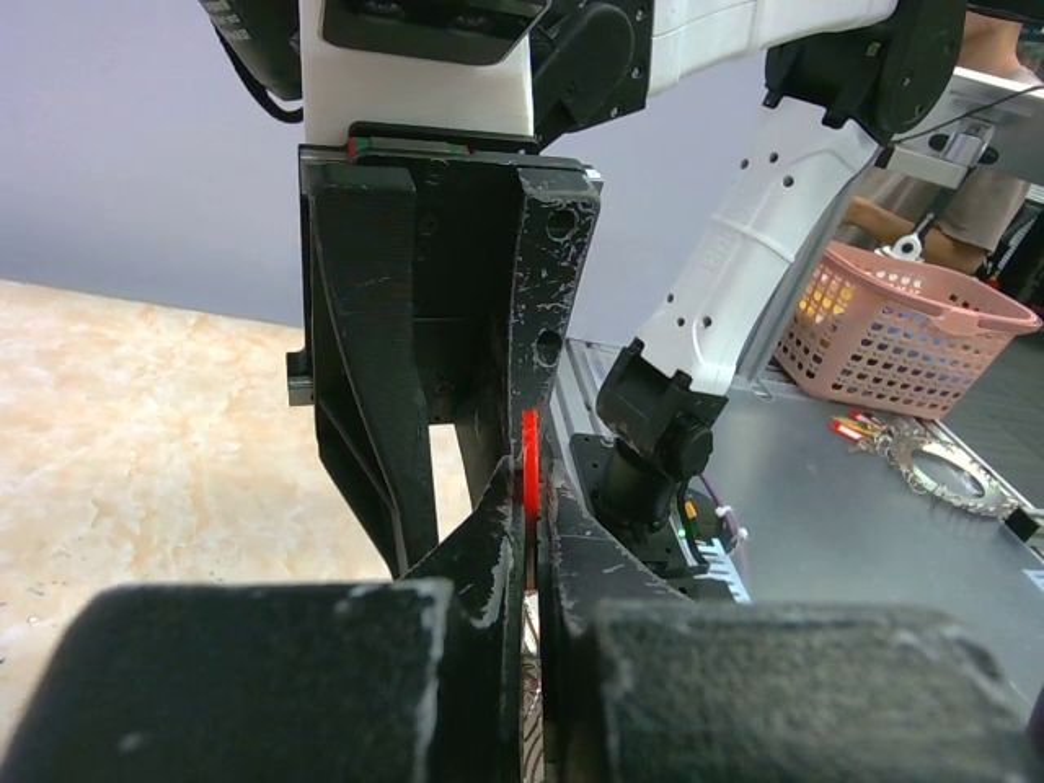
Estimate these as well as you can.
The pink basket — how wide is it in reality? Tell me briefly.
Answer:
roughly 24.7 cm
